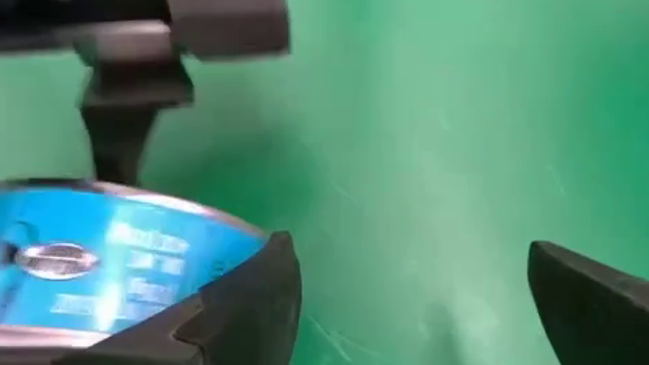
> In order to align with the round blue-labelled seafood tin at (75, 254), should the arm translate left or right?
Left.
